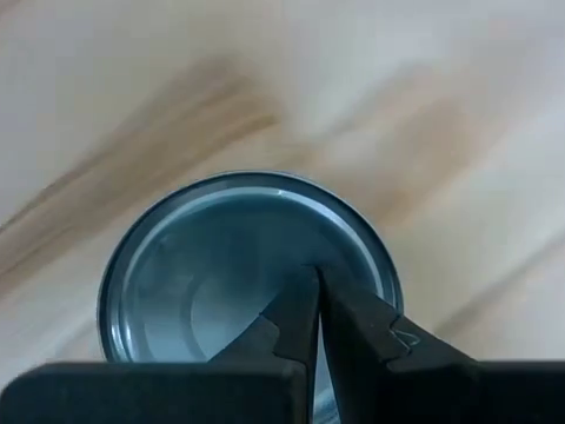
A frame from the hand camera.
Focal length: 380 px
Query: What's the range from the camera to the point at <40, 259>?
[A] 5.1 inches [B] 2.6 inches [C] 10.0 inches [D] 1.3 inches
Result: A
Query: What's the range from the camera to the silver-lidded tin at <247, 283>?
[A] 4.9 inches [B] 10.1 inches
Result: A
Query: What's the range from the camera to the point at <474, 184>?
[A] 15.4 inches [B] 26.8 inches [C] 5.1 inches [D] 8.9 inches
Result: C
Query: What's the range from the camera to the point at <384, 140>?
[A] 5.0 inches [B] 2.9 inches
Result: A
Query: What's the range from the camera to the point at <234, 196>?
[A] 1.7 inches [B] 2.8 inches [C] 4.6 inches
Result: C
